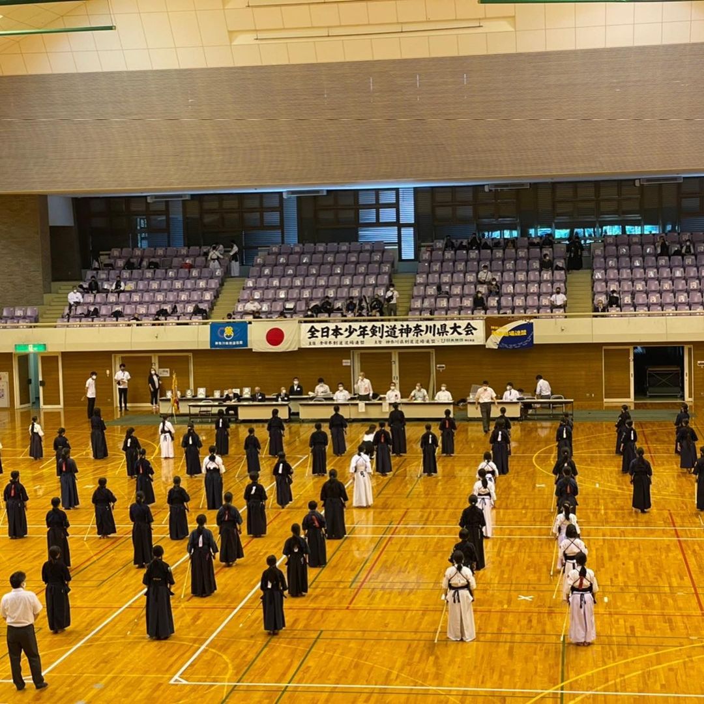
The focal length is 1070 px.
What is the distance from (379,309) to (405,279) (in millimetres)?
4379

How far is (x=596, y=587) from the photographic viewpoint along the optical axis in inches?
535

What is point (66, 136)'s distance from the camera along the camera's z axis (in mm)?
37438

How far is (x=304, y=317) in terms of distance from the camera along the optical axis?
36844mm

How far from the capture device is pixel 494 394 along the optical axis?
32969mm

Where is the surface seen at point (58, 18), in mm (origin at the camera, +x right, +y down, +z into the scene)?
(-9839, -11196, 36031)

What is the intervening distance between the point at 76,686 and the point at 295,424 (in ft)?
70.1

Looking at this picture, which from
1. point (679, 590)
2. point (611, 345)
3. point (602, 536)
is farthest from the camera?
point (611, 345)

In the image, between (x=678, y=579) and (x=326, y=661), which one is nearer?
(x=326, y=661)

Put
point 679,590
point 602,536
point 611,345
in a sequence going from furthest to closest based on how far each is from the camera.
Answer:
1. point 611,345
2. point 602,536
3. point 679,590

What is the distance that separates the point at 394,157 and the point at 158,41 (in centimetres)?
885

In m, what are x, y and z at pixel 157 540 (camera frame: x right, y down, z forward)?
(-3.54, 3.43, 19.50)

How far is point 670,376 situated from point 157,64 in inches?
802

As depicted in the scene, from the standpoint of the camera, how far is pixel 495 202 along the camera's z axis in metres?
43.5

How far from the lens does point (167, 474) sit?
2591 centimetres

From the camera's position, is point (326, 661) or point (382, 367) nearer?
point (326, 661)

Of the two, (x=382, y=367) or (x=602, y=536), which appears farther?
(x=382, y=367)

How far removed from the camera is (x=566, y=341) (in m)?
35.0

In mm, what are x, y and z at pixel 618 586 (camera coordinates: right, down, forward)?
(3930, 3468, 15836)

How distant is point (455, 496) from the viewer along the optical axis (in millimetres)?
22453

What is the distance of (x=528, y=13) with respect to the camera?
3434 cm

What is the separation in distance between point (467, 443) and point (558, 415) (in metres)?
5.32

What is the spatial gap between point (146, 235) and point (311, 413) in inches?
623
